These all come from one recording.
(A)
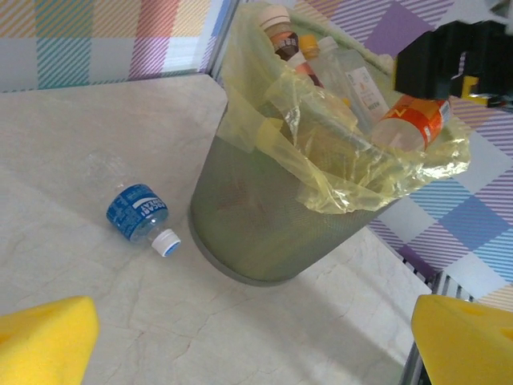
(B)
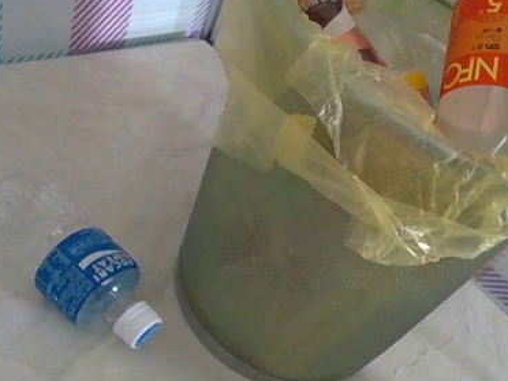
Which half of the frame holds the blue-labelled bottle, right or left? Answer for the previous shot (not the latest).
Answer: Left
